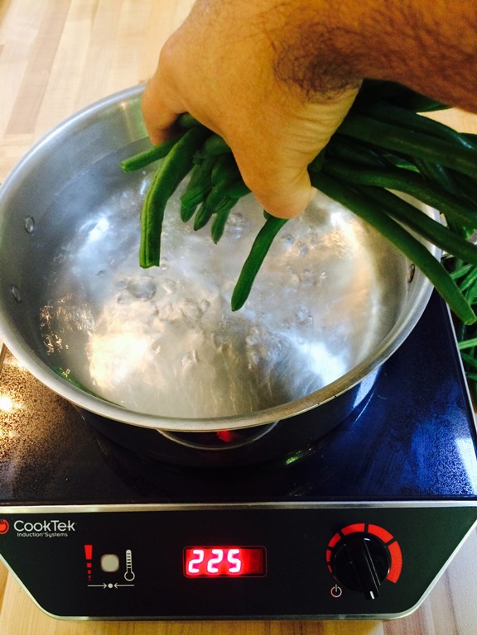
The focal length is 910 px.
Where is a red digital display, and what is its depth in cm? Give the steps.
Pixel: (224, 561)
Opposite edges: (184, 562), (265, 560)
Size in the image = √((265 − 184)² + (562 − 560)²) = 81 px
Actual size ≈ 5.4 cm
Distance from the camera = focal length × actual size / size in the image = 910 × 5.4 / 81 = 60.7 cm
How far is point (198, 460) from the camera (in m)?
0.59
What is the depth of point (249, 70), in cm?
46.1
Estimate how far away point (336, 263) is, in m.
0.70
